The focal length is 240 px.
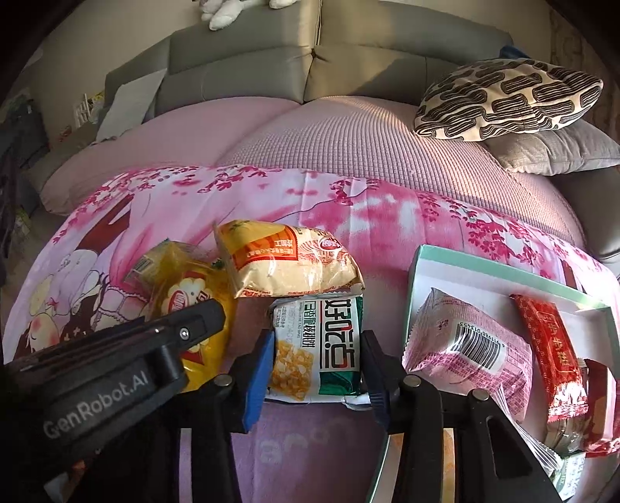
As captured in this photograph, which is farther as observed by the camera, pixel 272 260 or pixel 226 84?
pixel 226 84

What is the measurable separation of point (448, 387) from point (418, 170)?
27.8cm

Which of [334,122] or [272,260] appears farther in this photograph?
[334,122]

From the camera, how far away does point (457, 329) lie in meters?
0.106

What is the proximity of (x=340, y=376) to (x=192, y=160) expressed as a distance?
1.449 ft

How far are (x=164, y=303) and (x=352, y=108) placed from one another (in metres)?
0.515

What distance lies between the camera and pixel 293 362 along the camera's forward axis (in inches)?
4.36

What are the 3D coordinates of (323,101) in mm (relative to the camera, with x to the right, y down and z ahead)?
(26, -489, 548)

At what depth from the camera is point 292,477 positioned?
94 mm

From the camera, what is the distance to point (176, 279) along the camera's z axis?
0.117 metres

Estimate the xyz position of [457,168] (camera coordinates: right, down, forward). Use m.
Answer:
(0.211, -0.155, 0.281)

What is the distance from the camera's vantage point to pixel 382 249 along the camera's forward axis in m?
0.189

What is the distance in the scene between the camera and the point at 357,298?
132mm

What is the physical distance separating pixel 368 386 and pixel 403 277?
103 mm

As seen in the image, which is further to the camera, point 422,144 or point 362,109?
point 362,109

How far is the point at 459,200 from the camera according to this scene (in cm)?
26.2

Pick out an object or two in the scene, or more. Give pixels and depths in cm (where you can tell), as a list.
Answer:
- teal-rimmed box (504, 277): 14.8 cm
- pink cartoon-print sheet (349, 201): 22.9 cm
- pink packet (469, 348): 10.0 cm
- green-and-white snack pack (318, 344): 11.5 cm
- red packet (550, 344)

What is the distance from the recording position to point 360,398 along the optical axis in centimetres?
10.1
